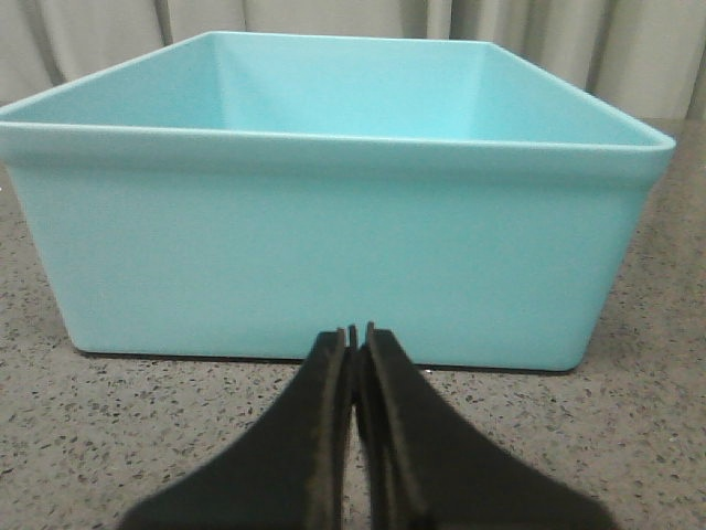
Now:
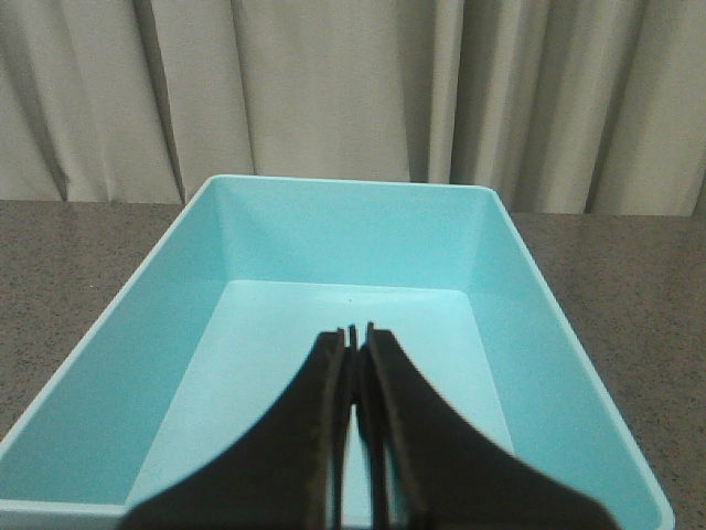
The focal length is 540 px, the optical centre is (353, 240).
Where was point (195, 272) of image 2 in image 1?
[194, 109]
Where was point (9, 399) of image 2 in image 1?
[8, 215]
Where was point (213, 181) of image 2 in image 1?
[210, 36]
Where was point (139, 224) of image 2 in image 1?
hidden
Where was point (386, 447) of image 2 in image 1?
on the gripper
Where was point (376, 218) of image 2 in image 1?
[374, 76]
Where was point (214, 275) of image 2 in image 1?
[212, 129]
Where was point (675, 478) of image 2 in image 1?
[673, 269]
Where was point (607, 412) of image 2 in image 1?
[604, 113]
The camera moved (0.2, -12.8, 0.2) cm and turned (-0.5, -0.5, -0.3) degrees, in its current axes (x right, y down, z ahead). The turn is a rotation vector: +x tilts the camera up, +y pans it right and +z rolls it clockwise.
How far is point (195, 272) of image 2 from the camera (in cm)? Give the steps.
In image 1: (194, 109)
Lens distortion: small
Without the rotation = (194, 109) rotated by (0.5, 0.5, 0.3) degrees = (199, 104)
Disparity in y = 104 - 272 = -168 px
Pixels from centre = 104 - 240 = -136 px
Depth = (focal length × move down - pixels from centre × move ahead) / disparity = (540 × (-12.8) - (-136) × 0.2) / (-168) = (-6912 - (-27.2)) / (-168) = -6884.8 / (-168) = 41.0 cm
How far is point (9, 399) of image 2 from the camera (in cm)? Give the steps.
In image 1: (8, 215)
Lens distortion: small
Without the rotation = (8, 215) rotated by (0.5, 0.5, 0.3) degrees = (15, 209)
Disparity in y = 209 - 399 = -190 px
Pixels from centre = 209 - 240 = -31 px
Depth = (focal length × move down - pixels from centre × move ahead) / disparity = (540 × (-12.8) - (-31) × 0.2) / (-190) = (-6912 - (-6.2)) / (-190) = -6905.8 / (-190) = 36.3 cm
